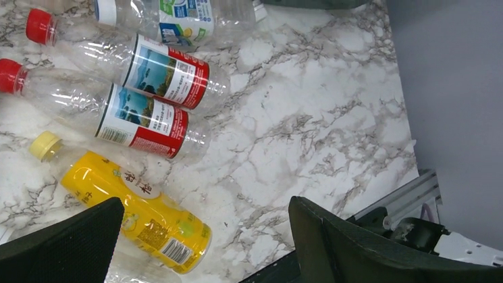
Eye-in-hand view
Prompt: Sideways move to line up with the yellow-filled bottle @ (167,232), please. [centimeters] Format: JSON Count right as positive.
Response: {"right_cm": -4.9}

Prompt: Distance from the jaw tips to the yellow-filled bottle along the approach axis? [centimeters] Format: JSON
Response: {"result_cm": 6.8}

